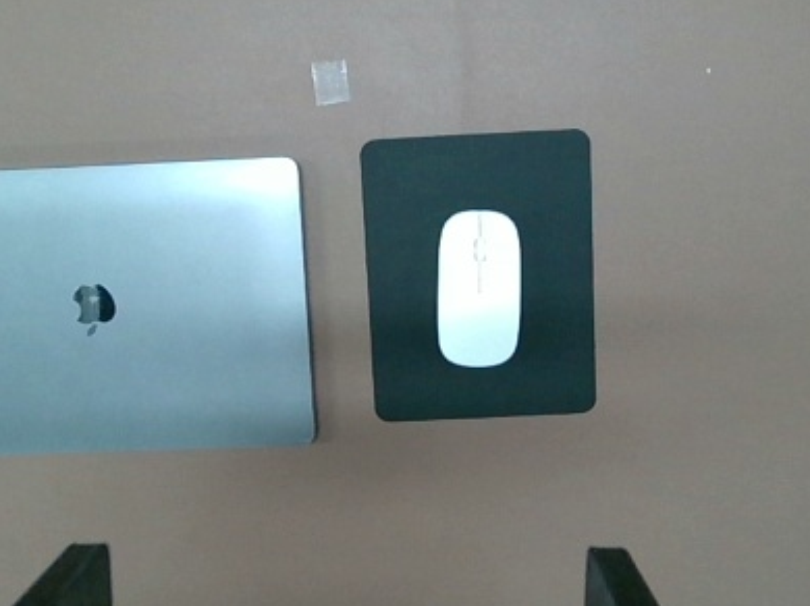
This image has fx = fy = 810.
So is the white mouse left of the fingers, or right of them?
right

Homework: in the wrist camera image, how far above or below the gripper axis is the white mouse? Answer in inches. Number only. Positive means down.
-1.6

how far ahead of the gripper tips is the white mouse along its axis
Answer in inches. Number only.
16.5

